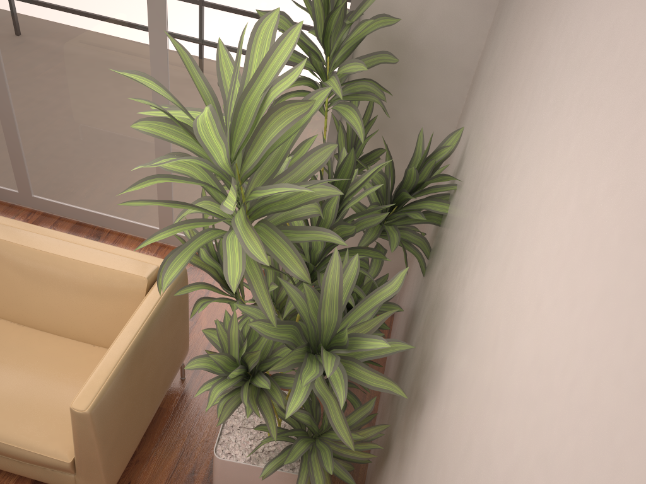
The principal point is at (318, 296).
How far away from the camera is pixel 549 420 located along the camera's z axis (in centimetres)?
73

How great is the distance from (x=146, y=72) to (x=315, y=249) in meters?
1.72

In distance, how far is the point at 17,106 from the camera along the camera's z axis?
3387mm

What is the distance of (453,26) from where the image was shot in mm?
2586

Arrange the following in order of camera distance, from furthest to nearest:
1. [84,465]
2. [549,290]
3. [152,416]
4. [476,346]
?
[152,416] > [84,465] > [476,346] > [549,290]

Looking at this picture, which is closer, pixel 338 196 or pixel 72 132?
pixel 338 196

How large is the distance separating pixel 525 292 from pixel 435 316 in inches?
37.0

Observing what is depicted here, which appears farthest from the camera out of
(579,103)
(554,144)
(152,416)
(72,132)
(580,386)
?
(72,132)

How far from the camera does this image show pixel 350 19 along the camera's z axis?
2.27 m

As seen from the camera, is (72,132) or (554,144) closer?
(554,144)

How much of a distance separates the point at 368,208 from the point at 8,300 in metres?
1.70

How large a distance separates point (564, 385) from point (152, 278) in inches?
79.4

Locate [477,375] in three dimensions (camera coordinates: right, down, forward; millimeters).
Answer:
(329, 165, 1152)

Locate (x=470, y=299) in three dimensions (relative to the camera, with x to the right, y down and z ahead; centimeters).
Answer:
(39, 1, 143)

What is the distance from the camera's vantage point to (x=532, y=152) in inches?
46.9

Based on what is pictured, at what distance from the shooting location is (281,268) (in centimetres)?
375

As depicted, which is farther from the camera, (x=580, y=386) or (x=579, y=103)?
(x=579, y=103)

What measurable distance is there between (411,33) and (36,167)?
2544 millimetres

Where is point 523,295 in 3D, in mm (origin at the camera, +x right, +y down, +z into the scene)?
(362, -1, 984)

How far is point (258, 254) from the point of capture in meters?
1.35

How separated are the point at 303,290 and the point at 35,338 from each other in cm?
138

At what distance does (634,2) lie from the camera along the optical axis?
0.82 m

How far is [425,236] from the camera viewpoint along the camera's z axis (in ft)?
9.84
